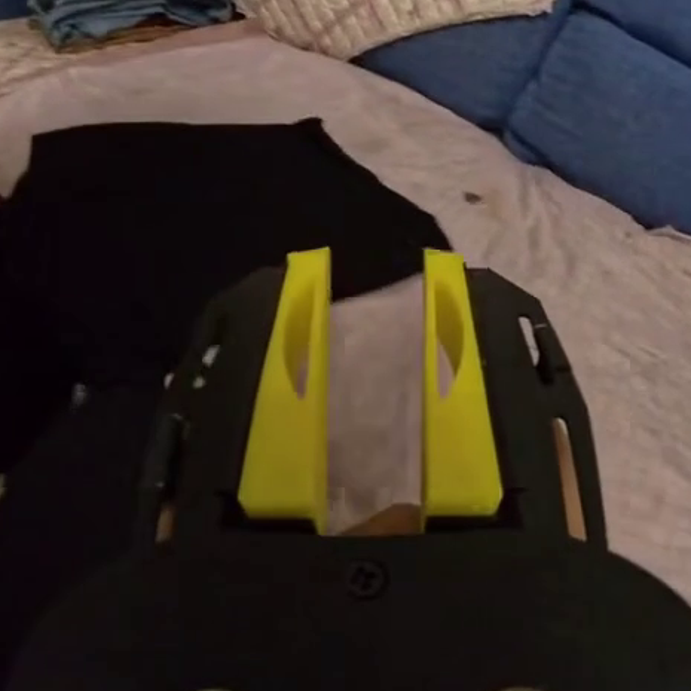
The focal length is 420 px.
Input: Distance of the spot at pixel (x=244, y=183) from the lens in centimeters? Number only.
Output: 59.5
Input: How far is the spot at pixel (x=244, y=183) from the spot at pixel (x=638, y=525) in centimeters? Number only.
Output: 69.2
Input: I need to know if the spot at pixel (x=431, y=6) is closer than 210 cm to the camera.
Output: yep
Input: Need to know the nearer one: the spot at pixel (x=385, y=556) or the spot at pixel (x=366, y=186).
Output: spot at pixel (x=385, y=556)
